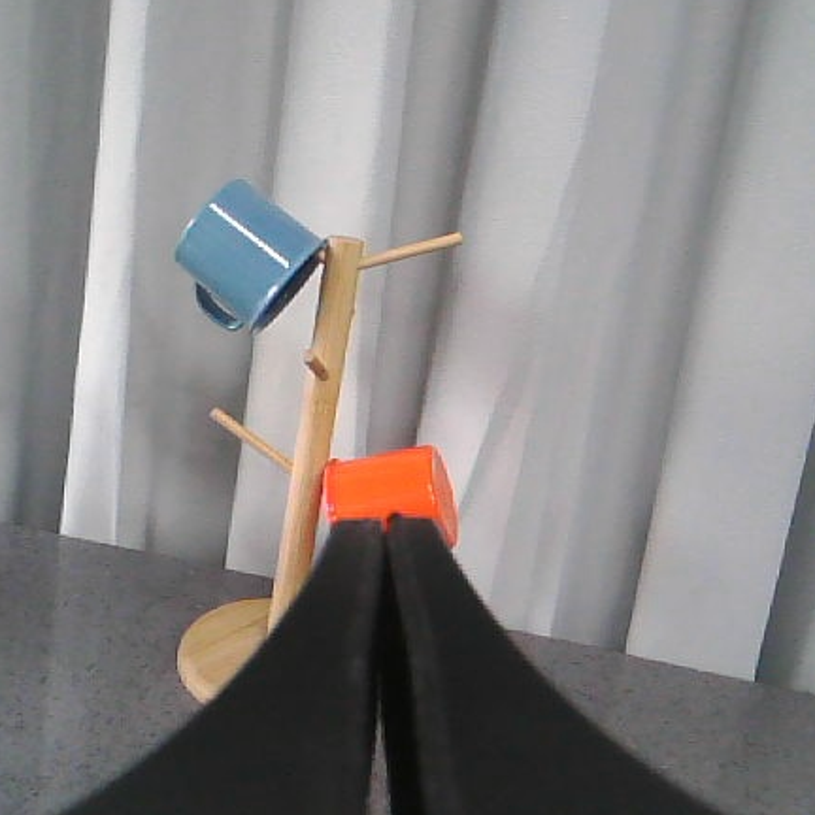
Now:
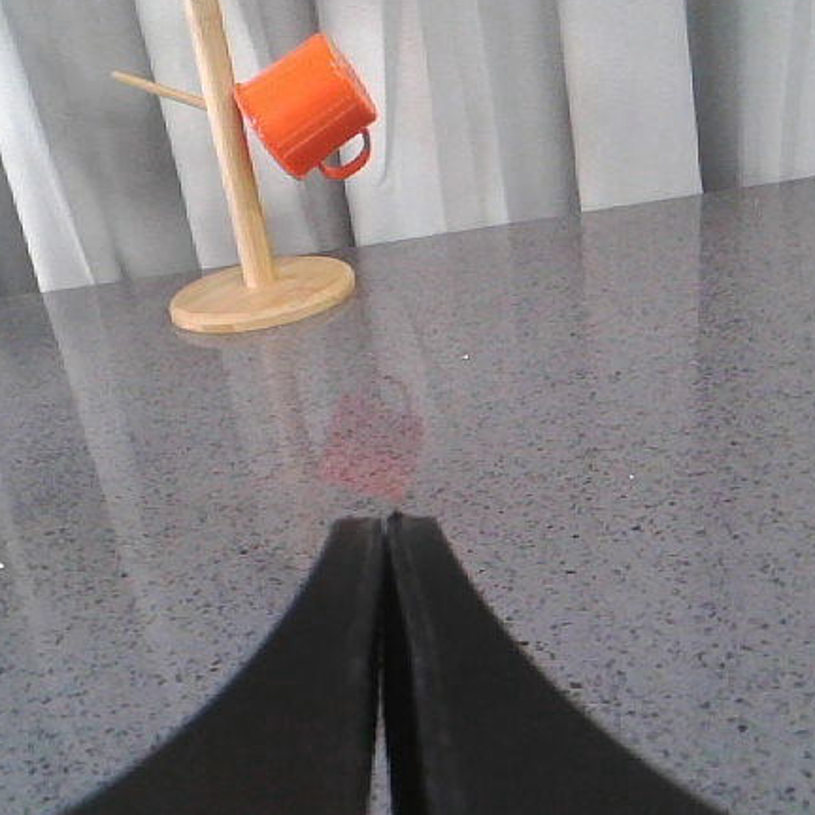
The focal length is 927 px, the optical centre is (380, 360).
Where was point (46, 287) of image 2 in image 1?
[67, 529]
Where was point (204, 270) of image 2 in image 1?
[228, 575]
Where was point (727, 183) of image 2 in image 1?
[781, 679]
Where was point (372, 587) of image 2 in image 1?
on the gripper
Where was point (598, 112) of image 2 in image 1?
[674, 568]
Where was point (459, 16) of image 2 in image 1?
[565, 434]
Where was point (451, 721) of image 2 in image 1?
on the gripper
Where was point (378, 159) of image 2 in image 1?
hidden
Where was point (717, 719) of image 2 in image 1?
out of view
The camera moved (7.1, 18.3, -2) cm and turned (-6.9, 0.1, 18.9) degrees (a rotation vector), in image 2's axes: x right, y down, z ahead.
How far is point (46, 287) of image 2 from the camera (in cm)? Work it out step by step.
Match in image 1: (67, 529)
Lens distortion: small
Without the rotation = (67, 529) rotated by (6.9, -0.1, -18.9) degrees = (124, 508)
Parallax in y = 508 - 287 = 221 px
Pixels from centre = 508 - 360 = 148 px
Depth = (focal length × move down - pixels from centre × move ahead) / parallax = (927 × 18.3 - 148 × (-2)) / 221 = (16964.1 - (-296)) / 221 = 17260.1 / 221 = 78.1 cm
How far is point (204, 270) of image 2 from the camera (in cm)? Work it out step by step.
Match in image 1: (228, 575)
Lens distortion: small
Without the rotation = (228, 575) rotated by (6.9, -0.1, -18.9) degrees = (288, 499)
Parallax in y = 499 - 270 = 229 px
Pixels from centre = 499 - 360 = 139 px
Depth = (focal length × move down - pixels from centre × move ahead) / parallax = (927 × 18.3 - 139 × (-2)) / 229 = (16964.1 - (-278)) / 229 = 17242.1 / 229 = 75.3 cm
